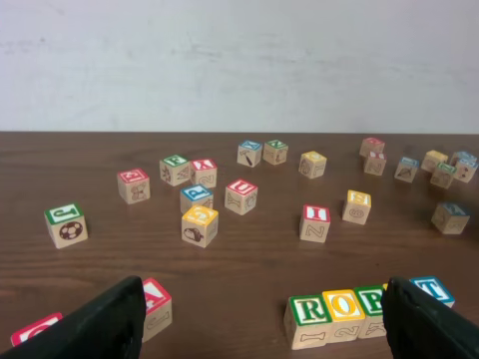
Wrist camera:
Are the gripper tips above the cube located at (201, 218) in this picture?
No.
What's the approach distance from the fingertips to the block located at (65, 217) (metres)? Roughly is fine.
0.20 m.
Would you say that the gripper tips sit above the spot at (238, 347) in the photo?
Yes.
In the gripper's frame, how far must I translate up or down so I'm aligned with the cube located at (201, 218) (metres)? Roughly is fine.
Down: 0.12 m.
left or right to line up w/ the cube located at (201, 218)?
Left.
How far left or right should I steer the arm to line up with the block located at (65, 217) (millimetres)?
Left: 195 mm.
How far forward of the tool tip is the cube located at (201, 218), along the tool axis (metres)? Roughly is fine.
0.22 m.
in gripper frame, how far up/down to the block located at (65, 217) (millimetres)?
Down: 102 mm.
